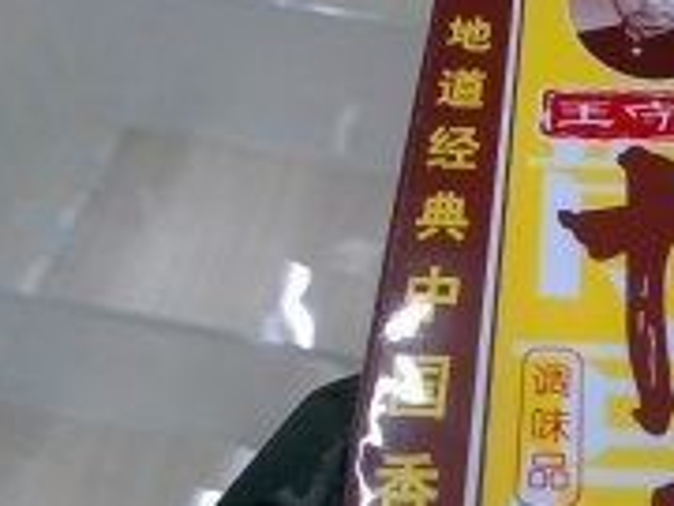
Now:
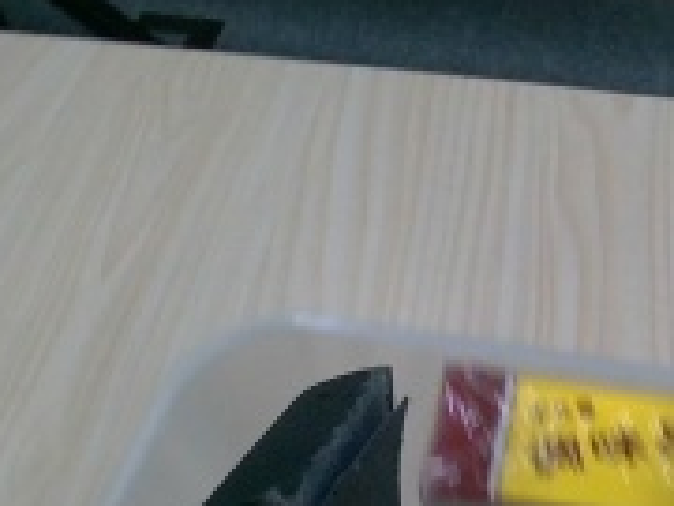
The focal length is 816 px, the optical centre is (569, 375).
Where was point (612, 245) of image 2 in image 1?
out of view
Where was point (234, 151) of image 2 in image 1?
out of view
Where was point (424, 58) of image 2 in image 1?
out of view
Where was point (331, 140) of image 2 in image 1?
out of view
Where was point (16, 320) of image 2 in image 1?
out of view
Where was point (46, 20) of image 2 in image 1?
out of view
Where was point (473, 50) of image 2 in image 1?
out of view
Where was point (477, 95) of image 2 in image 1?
out of view
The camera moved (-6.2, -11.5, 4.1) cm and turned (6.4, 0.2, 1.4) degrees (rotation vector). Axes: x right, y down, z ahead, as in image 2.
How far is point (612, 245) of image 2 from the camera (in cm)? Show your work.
In image 1: out of view, so can't triangulate
Estimated depth ≈ 32.3 cm
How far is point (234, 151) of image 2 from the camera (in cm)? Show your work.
In image 1: out of view, so can't triangulate
Estimated depth ≈ 33.7 cm
